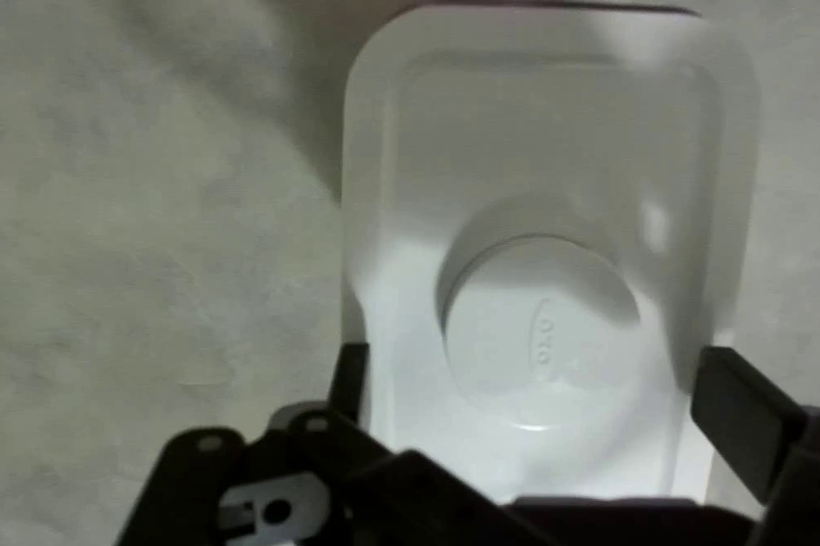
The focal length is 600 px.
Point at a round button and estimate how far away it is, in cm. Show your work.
Pixel: (543, 314)
Edges: (444, 332), (639, 332)
Size in the image = 639 − 444 = 195 px
True size ≈ 5.2 cm
Depth = focal length × true size / size in the image = 600 × 5.2 / 195 = 16.0 cm
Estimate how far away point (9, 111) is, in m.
0.313
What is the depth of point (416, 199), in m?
0.163
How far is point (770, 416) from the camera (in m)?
0.128
